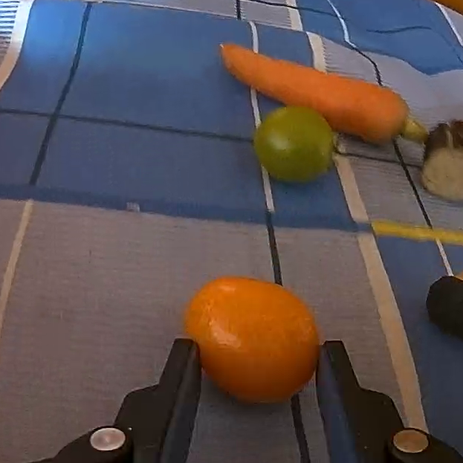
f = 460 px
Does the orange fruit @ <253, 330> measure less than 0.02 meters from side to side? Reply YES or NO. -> NO.
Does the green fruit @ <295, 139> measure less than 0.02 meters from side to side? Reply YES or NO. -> NO.
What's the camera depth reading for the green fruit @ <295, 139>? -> 0.184 meters.
